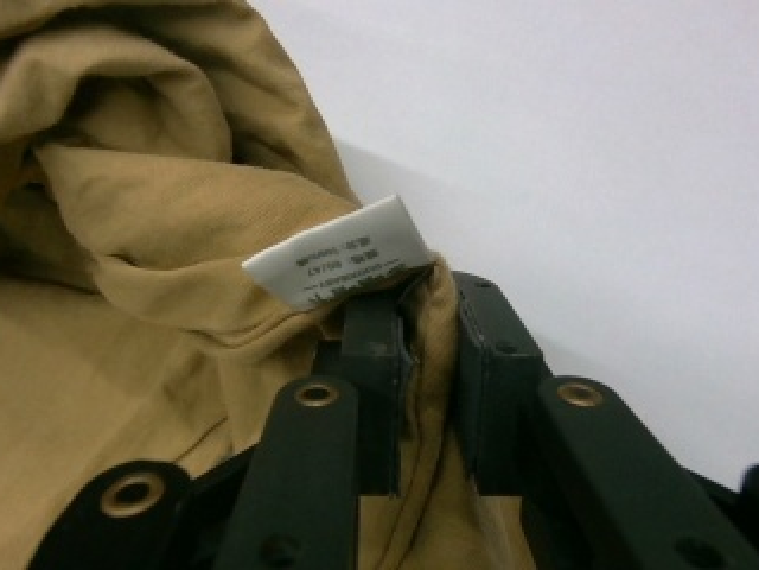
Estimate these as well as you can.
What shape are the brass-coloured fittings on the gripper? Round
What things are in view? Tan cloth, white label, black gripper
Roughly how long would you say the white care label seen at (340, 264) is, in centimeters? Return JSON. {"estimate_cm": 2.8}
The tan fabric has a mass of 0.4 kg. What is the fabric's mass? 0.4 kg
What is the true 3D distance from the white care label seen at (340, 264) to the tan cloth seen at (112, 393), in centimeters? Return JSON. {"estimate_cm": 6.8}
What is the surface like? It is a plain, pale white surface.
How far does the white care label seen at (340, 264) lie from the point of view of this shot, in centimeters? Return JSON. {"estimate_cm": 8.9}
